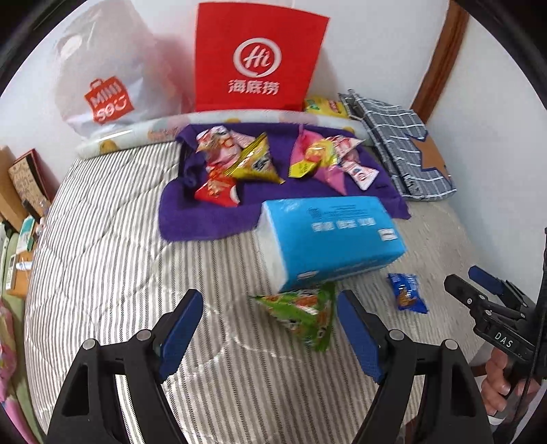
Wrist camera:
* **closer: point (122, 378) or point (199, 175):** point (122, 378)
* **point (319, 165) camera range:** 29 cm
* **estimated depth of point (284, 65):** 30 cm
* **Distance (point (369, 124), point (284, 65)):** 23 cm
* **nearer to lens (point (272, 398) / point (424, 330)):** point (272, 398)
